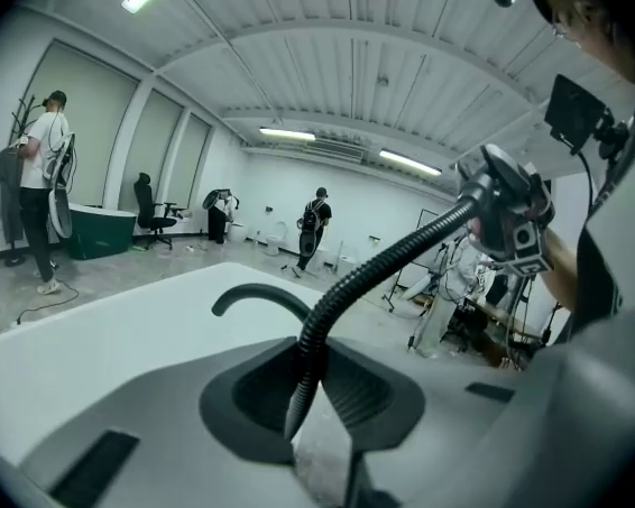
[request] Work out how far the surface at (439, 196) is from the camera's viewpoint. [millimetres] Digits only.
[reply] 3384
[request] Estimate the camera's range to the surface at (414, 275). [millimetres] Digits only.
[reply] 2715
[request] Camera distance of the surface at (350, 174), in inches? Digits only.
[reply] 150
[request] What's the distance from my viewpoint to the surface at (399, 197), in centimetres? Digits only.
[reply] 375
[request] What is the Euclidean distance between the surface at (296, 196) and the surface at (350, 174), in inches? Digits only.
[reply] 56
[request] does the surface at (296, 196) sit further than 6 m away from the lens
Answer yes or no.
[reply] No
